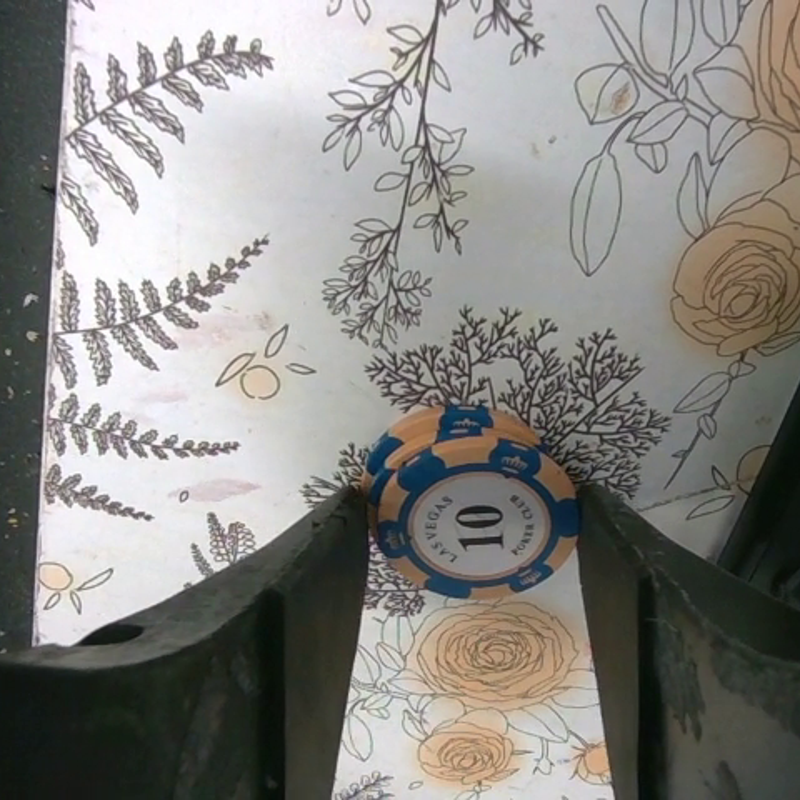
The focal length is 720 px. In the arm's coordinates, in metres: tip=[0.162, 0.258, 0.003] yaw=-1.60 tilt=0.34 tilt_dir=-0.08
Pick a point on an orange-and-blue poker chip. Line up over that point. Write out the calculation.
Orange-and-blue poker chip: pixel (475, 530)
Going straight down, the gripper lands at: (471, 496)
Error right in the image: about 0.000 m
Error up in the image: about 0.000 m
Image right, in the arm's axes = (cos(yaw), sin(yaw)) = (cos(-1.60), sin(-1.60)) = (-0.029, -1.000)
Image up, in the arm's axes = (-sin(yaw), cos(yaw)) = (1.000, -0.029)
Move = error right * image right + error up * image up = 0.000 * (-0.029, -1.000) + 0.000 * (1.000, -0.029) = (0.000, 0.000) m
Target = tip + move = (0.162, 0.258) + (0.000, 0.000) = (0.162, 0.258) m
Length of the move = sqrt(0.000^2 + 0.000^2) = 0.000 m
Lined up already (within 0.02 m)? 0.000 < 0.02, so yes
